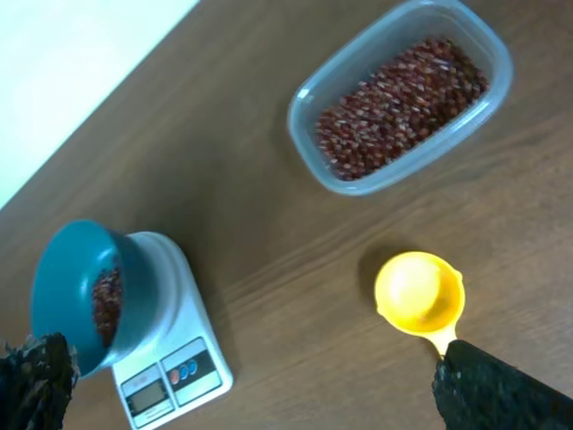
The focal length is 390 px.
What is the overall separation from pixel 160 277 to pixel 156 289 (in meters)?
0.014

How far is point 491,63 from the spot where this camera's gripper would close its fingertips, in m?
0.280

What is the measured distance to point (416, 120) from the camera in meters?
0.332

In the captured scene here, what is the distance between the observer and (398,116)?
1.112 feet

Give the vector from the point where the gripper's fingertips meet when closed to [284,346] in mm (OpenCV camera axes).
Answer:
(5, 97, 294)

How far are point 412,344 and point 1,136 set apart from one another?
0.656 m

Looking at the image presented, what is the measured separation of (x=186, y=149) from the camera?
501 mm

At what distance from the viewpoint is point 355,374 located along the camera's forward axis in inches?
13.88

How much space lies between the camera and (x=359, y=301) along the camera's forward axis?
14.26 inches

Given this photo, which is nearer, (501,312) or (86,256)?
(501,312)

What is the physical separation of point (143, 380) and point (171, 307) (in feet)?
0.321

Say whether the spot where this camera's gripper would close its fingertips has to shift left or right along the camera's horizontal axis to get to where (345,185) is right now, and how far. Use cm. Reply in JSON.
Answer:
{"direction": "right", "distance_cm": 5.3}

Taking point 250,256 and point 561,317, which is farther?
point 250,256

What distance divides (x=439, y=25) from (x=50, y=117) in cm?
57.2

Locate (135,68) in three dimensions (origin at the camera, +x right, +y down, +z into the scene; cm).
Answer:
(-23.4, -22.7, 58.4)

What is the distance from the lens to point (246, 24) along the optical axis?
491mm

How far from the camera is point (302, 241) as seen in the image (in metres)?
0.399

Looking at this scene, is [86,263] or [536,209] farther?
[86,263]

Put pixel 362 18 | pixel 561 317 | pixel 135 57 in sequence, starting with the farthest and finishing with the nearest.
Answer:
1. pixel 135 57
2. pixel 362 18
3. pixel 561 317

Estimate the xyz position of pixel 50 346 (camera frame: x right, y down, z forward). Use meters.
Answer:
(-0.053, 0.030, 0.083)

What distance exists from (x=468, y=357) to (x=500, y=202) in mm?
275

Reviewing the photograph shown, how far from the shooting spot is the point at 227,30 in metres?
0.506

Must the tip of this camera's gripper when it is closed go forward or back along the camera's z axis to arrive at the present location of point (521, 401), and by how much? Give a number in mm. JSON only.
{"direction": "back", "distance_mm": 24}

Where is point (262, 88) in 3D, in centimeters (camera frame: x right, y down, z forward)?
(-3.0, -15.0, 46.1)

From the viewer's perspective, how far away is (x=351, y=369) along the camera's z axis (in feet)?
1.164

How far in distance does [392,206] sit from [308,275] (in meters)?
0.105

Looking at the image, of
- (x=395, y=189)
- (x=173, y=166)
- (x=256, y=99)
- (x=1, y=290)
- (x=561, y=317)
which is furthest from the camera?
(x=1, y=290)
